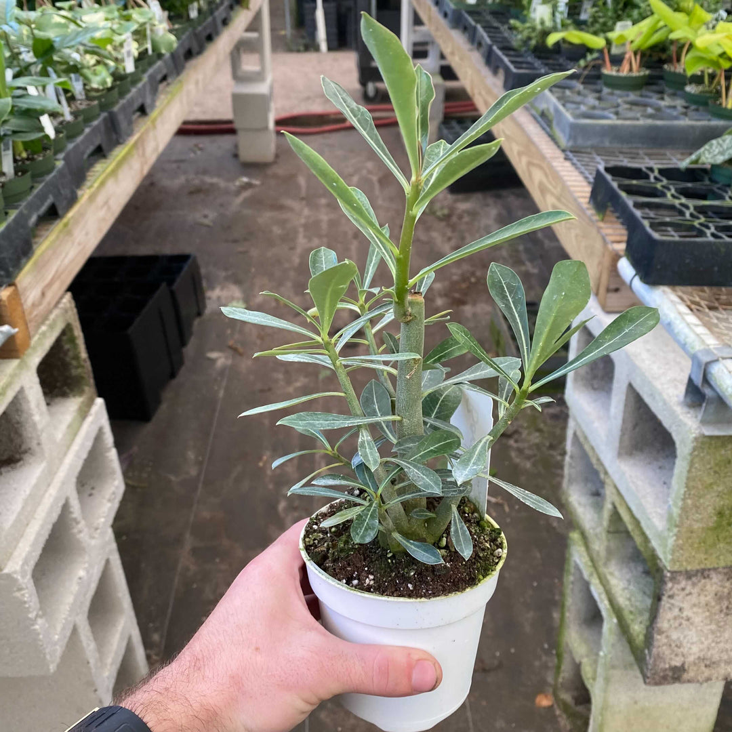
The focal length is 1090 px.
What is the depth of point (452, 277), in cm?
346.2
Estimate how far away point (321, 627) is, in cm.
123.6
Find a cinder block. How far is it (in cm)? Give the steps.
Pixel: (253, 104)
Edges: (253, 81), (254, 129)
Span in pixels = √((254 − 253)² + (129 − 81)²) = 48 px
Real span ≈ 20.0 cm
Depth = focal length × real span ÷ span in pixels = 1090 × 20.0 ÷ 48 = 454.2 cm
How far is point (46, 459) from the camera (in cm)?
158.6
